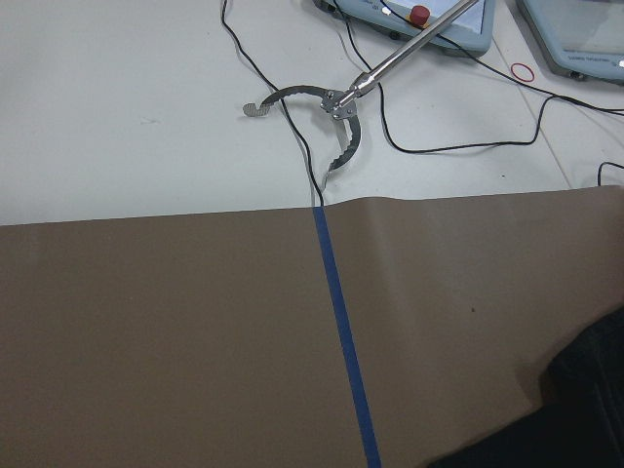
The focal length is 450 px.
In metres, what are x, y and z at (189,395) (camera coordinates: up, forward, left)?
(-0.113, 0.324, 0.088)

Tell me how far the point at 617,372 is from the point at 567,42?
604 millimetres

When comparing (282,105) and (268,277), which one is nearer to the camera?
(268,277)

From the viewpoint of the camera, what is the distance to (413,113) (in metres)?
0.654

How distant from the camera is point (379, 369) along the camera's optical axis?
35.7cm

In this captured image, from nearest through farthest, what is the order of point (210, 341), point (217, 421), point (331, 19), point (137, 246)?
point (217, 421), point (210, 341), point (137, 246), point (331, 19)

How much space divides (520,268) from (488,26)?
1.601ft

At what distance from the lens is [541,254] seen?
1.444ft

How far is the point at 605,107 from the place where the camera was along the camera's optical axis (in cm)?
74.3

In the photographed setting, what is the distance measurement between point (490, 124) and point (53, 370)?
0.629 meters

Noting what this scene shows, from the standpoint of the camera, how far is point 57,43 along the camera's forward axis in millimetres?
586

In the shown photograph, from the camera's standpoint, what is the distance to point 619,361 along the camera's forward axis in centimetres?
39.8

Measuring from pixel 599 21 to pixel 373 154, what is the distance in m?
0.554

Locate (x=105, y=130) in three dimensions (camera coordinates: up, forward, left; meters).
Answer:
(0.127, 0.539, 0.246)

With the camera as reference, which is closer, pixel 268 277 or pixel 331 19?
pixel 268 277

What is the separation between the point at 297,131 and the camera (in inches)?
23.40

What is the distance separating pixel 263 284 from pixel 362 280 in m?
0.085

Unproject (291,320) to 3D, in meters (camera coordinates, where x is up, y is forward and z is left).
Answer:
(-0.067, 0.363, 0.017)

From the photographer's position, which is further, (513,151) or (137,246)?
(513,151)

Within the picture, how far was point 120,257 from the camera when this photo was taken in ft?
1.186

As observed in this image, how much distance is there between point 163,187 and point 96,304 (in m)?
0.205

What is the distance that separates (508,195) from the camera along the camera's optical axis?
0.467 metres

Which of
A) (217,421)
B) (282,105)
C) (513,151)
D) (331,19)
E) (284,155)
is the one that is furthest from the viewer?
(331,19)
